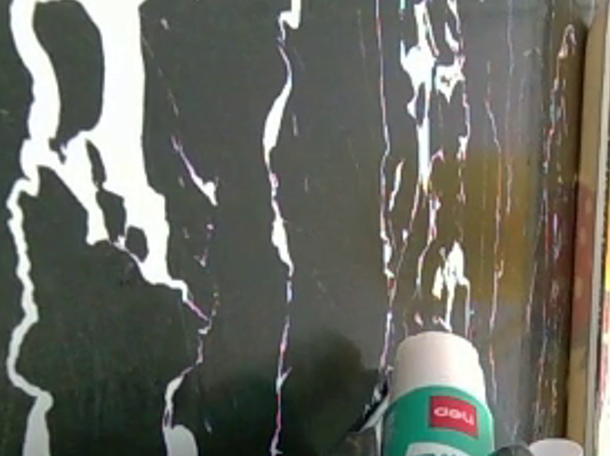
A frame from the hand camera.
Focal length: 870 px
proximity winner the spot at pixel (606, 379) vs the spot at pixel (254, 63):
spot at pixel (254, 63)
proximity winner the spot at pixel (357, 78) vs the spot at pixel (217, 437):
spot at pixel (217, 437)
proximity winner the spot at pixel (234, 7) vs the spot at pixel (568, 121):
spot at pixel (234, 7)
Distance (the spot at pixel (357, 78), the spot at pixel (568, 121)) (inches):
9
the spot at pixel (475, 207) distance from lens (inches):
9
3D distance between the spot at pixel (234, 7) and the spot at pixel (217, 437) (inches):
2
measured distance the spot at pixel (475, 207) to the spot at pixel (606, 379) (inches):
12
